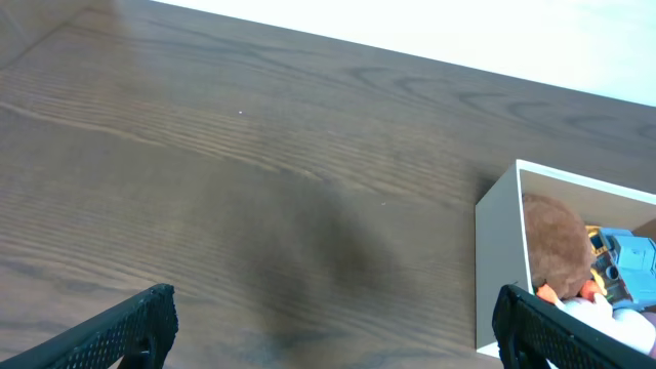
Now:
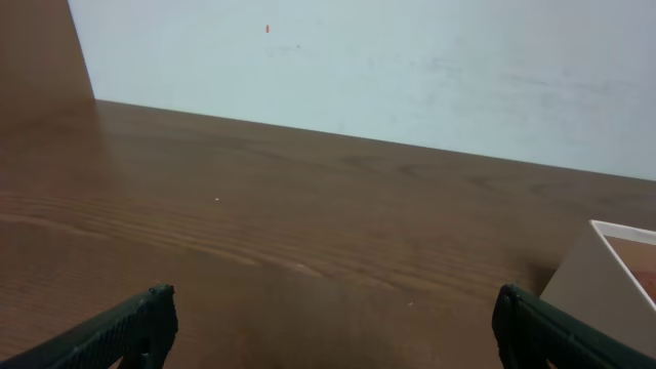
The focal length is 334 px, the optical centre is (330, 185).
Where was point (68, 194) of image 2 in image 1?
[122, 105]
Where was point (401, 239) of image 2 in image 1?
[386, 152]
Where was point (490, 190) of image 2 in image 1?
[473, 108]
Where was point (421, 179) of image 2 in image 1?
[414, 95]
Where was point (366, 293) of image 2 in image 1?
[353, 195]
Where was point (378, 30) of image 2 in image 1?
out of view
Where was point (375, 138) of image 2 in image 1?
[380, 47]
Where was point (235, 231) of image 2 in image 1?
[258, 142]
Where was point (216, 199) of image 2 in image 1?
[240, 112]
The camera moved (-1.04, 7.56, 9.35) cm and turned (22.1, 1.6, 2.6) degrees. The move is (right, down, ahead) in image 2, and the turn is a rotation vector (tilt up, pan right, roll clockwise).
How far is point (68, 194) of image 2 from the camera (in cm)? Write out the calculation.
In image 1: (122, 105)
Lens distortion: small
Without the rotation = (122, 105) rotated by (-22.1, -1.6, -2.6) degrees = (111, 245)
Shift in y = 245 - 194 = 51 px
Pixels from centre = 245 - 185 = 60 px
Depth = (focal length * move down - pixels from centre * move ahead) / shift = (334 * 7.56 - 60 * 9.35) / 51 = (2525.04 - 561) / 51 = 1964.04 / 51 = 38.5 cm
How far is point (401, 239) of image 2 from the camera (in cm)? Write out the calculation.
In image 1: (386, 152)
Lens distortion: small
Without the rotation = (386, 152) rotated by (-22.1, -1.6, -2.6) degrees = (380, 281)
Shift in y = 281 - 239 = 42 px
Pixels from centre = 281 - 185 = 96 px
Depth = (focal length * move down - pixels from centre * move ahead) / shift = (334 * 7.56 - 96 * 9.35) / 42 = (2525.04 - 897.6) / 42 = 1627.44 / 42 = 38.7 cm
